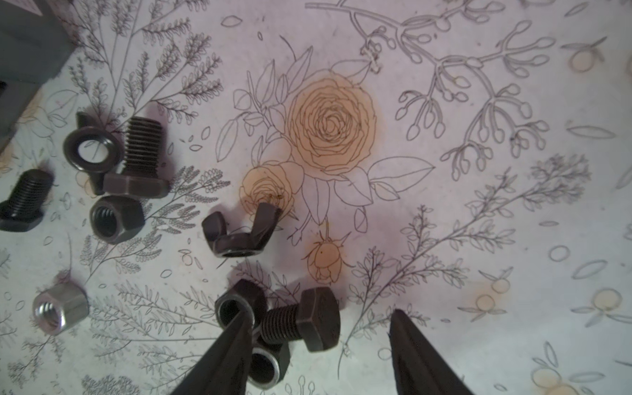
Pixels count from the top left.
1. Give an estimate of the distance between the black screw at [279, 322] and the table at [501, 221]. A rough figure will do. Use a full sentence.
The segment joining the black screw at [279, 322] and the table at [501, 221] has a length of 10 cm.
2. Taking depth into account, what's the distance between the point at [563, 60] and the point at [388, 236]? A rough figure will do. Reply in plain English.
Straight-line distance, the point at [563, 60] to the point at [388, 236]: 8 cm.
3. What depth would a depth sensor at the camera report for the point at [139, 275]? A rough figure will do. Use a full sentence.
By my estimate, the point at [139, 275] is 14 cm from the camera.
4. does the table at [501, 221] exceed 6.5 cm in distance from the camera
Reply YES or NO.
YES
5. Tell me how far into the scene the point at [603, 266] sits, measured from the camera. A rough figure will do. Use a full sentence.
From the viewpoint of this photo, the point at [603, 266] is 9 cm away.
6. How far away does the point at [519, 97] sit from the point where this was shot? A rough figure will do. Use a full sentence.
By my estimate, the point at [519, 97] is 8 cm from the camera.
